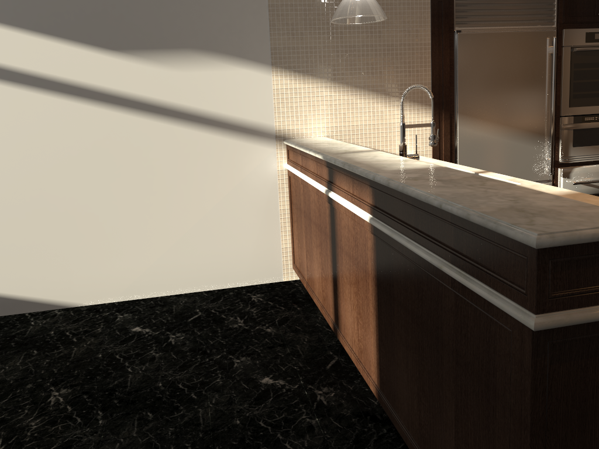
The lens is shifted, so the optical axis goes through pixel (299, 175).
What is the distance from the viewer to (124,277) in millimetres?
3722

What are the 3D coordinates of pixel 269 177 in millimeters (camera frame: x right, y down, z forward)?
(-220, 13, 3849)

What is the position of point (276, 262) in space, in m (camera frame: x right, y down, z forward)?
(-0.17, 0.66, 3.95)

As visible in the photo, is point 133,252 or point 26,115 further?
point 133,252

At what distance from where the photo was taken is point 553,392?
1188mm

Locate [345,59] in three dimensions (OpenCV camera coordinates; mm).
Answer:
(342, -867, 3846)

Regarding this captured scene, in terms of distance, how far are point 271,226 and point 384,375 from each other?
6.23ft

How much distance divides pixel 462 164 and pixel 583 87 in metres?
1.24

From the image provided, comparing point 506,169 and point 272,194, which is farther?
point 506,169

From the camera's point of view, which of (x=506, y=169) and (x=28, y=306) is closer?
(x=28, y=306)

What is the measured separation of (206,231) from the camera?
3805mm

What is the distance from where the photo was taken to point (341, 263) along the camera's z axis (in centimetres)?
264

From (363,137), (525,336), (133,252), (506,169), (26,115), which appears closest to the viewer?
(525,336)

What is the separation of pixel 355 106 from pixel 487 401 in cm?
279

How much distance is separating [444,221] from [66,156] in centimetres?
287

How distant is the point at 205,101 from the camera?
3.67m

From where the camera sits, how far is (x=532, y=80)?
165 inches

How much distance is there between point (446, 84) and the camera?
404 centimetres

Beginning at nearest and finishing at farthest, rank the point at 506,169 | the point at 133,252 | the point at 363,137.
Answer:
the point at 133,252 < the point at 363,137 < the point at 506,169

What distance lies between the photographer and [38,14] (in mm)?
3370

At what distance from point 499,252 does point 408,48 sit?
294 centimetres

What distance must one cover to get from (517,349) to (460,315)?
0.92 ft

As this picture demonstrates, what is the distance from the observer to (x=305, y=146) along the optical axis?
323cm
